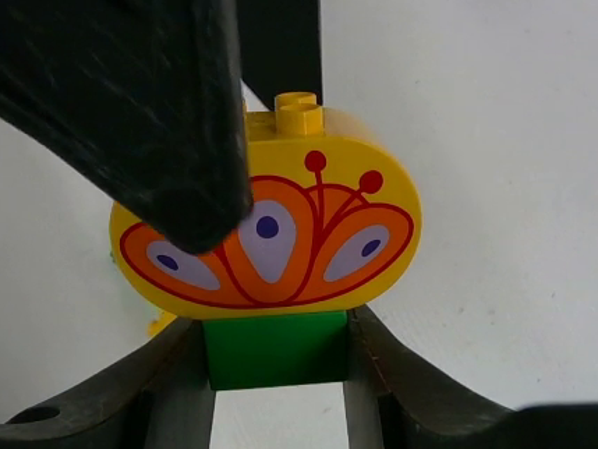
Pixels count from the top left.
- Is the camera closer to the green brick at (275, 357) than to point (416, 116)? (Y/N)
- Y
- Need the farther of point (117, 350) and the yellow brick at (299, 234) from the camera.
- point (117, 350)
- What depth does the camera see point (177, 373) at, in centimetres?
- around 9.5cm
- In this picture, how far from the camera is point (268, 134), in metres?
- around 0.106m
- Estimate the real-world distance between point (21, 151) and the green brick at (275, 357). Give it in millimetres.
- around 301mm
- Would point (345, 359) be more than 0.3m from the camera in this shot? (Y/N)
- N
